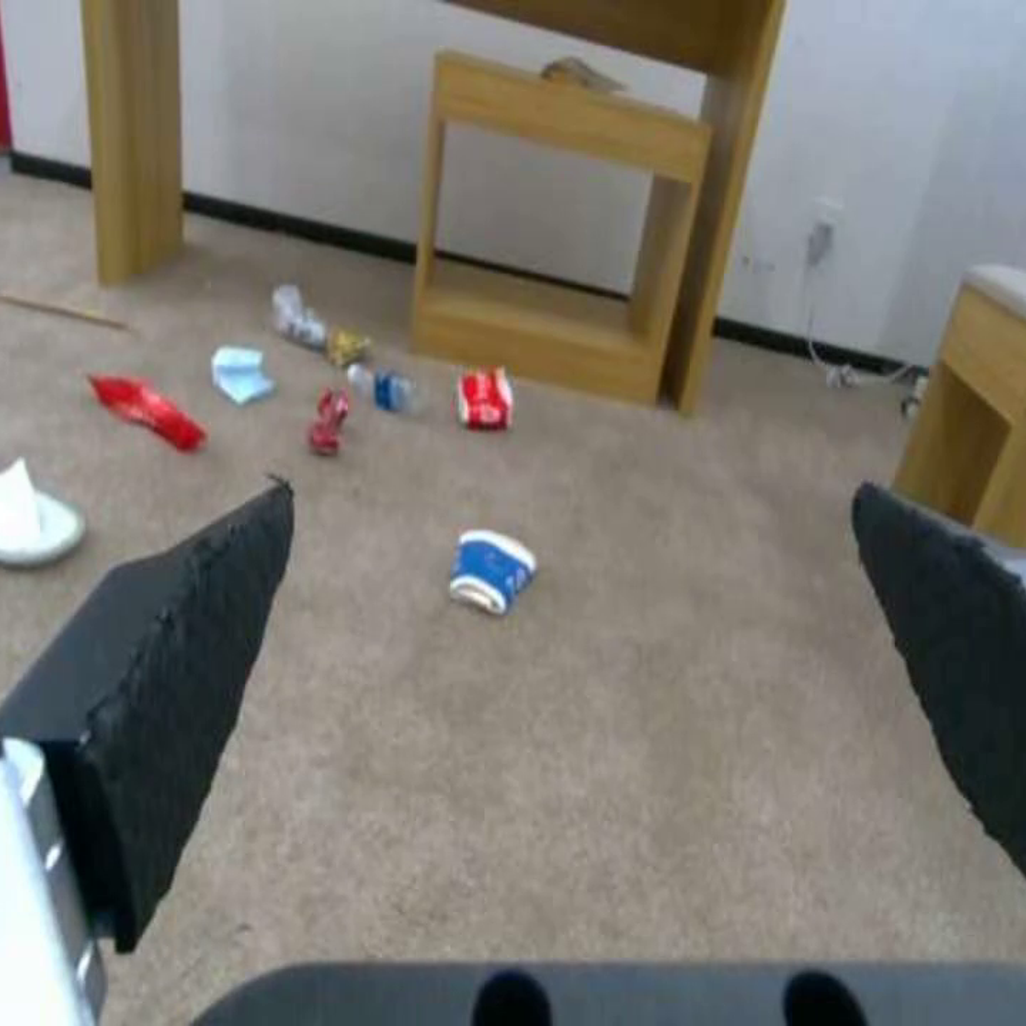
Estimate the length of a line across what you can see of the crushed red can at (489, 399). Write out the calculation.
Real size ~ 10.8 cm
Opposite edges: (458, 399), (512, 399)
Apparent size = 512 - 458 = 54 px
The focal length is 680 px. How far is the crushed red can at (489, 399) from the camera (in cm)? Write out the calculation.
Distance = focal length * real size / apparent size = 680 * 10.8 / 54 = 136.0 cm
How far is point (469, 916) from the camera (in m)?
0.60
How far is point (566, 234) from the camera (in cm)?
208.8
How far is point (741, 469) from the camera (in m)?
1.45
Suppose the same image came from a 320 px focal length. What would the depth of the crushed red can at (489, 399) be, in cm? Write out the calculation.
Distance = focal length * real size / apparent size = 320 * 10.8 / 54 = 64.0 cm
